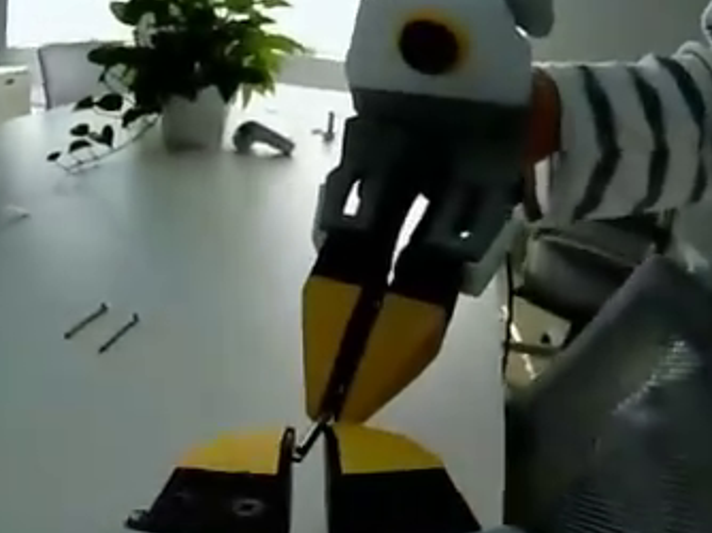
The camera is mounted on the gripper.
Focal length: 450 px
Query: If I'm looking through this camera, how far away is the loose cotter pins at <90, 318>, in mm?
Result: about 330 mm
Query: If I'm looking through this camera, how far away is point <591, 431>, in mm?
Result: about 259 mm
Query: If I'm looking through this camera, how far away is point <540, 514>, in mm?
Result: about 252 mm
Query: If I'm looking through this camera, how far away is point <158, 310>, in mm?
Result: about 364 mm
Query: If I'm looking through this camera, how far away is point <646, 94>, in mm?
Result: about 222 mm
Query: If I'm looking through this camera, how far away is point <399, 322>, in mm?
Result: about 144 mm
